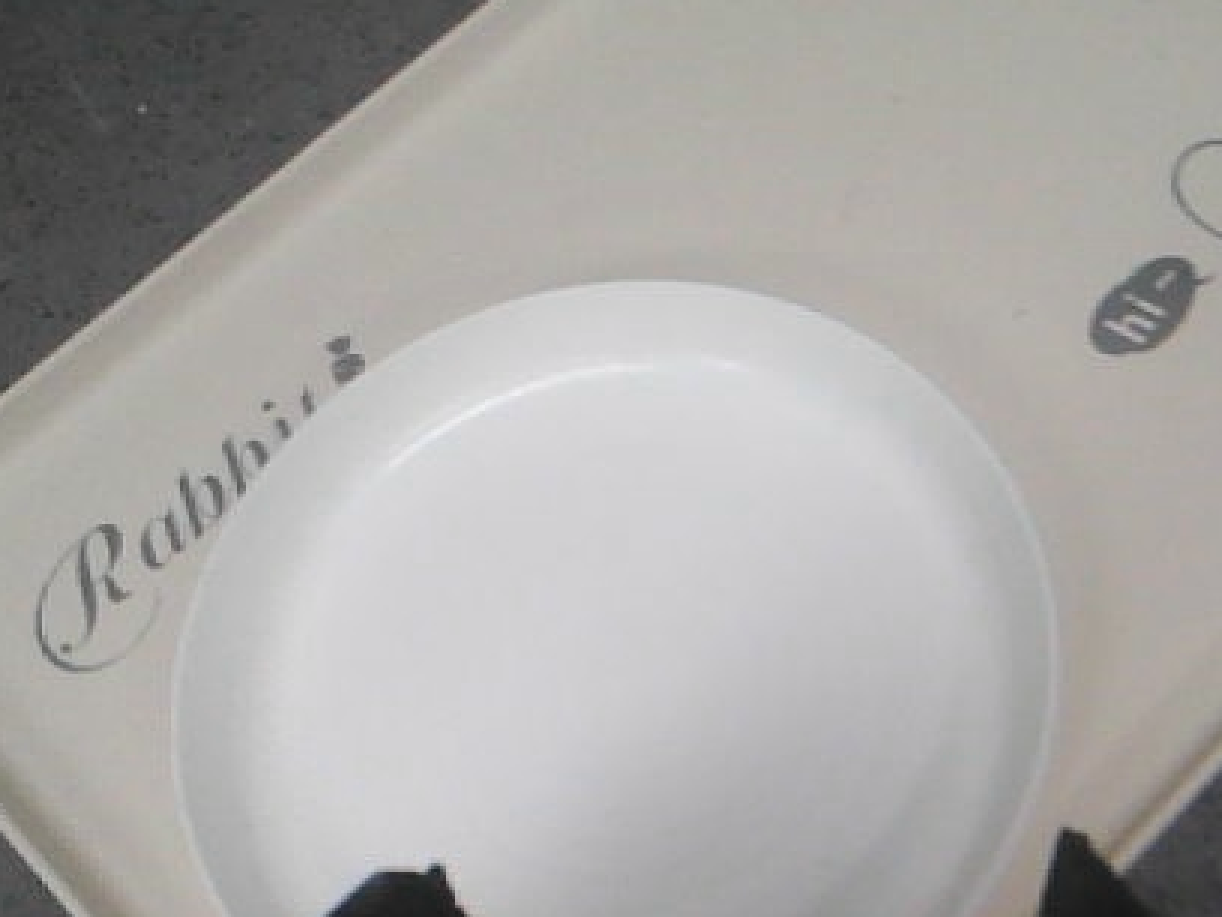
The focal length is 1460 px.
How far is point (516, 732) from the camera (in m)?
0.317
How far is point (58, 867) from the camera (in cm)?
30.6
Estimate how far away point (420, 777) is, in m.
0.315
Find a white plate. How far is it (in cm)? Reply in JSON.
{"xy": [639, 615], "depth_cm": 32.4}
